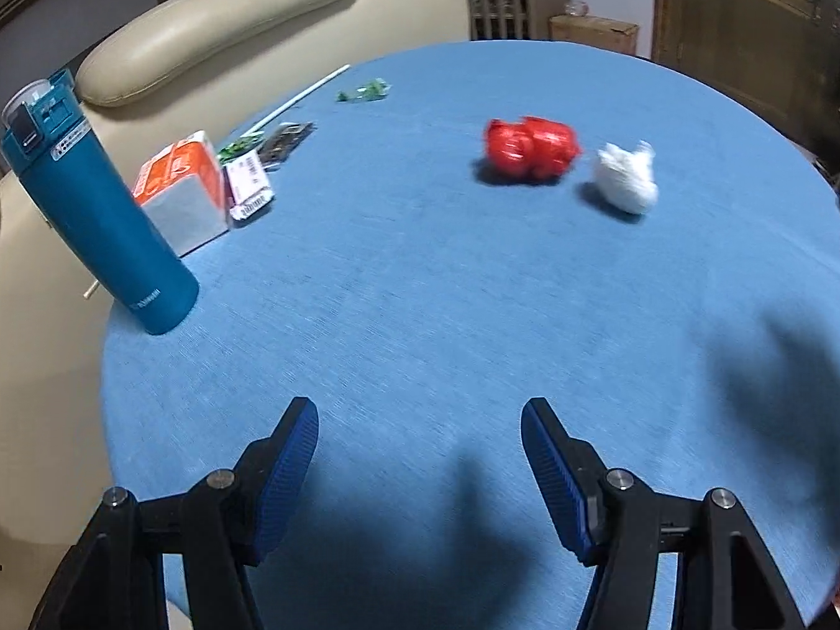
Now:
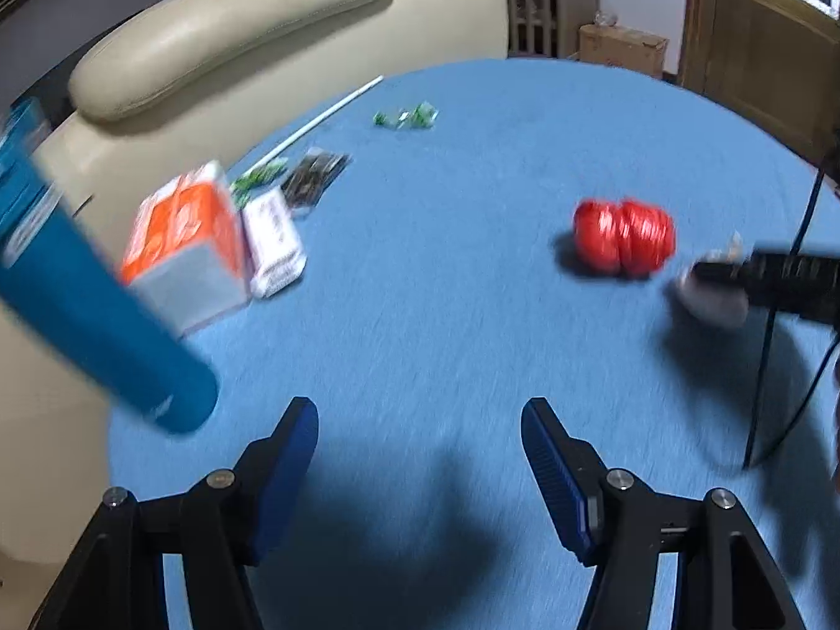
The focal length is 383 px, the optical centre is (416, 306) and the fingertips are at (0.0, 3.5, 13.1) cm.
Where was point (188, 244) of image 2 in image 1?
[181, 178]
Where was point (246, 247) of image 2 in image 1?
[227, 191]
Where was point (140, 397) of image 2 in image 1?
[132, 293]
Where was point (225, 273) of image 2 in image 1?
[209, 203]
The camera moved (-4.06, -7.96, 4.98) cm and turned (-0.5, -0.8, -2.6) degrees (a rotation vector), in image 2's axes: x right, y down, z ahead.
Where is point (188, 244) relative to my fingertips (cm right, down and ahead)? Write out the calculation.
Same point in image 1: (181, 178)
Lens distortion: too large to triangulate
Depth ≈ 22.4 cm
Right of the camera ≈ -15.5 cm
Down from the camera ≈ -4.2 cm
Offset = (right, down, depth) - fingertips = (-15.5, -4.2, 22.4) - (0.0, 3.5, 13.1) = (-15.5, -7.7, 9.3) cm
Between the fingers? no
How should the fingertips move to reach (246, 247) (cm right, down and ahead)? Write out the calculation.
Same point in image 1: (227, 191)
Lens distortion: too large to triangulate
Depth ≈ 30.2 cm
Right of the camera ≈ -14.6 cm
Down from the camera ≈ -5.1 cm
Offset = (right, down, depth) - fingertips = (-14.6, -5.1, 30.2) - (0.0, 3.5, 13.1) = (-14.6, -8.6, 17.1) cm
Between the fingers? no
